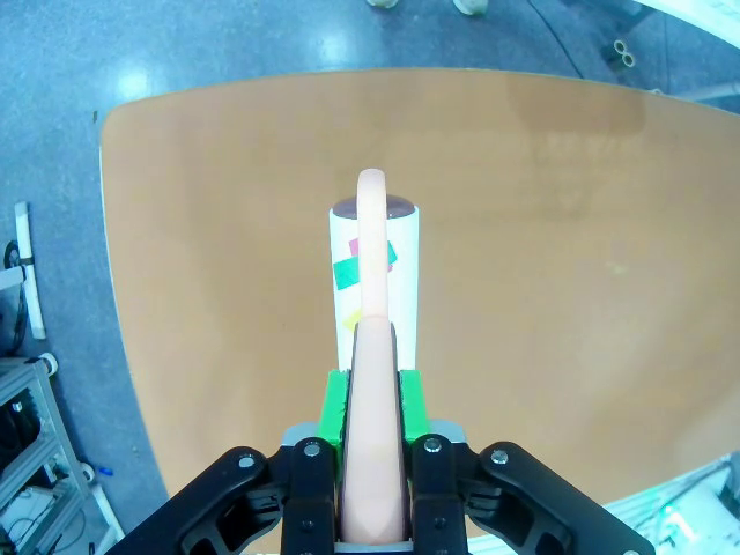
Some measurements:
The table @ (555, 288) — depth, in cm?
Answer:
approximately 43.8 cm
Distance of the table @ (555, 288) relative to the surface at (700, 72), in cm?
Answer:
approximately 159.1 cm
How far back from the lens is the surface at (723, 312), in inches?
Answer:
approximately 18.3 in
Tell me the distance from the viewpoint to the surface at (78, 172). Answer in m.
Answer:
approximately 1.114 m
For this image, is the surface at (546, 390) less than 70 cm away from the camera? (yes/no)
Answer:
yes
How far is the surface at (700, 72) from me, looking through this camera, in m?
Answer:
approximately 1.148 m
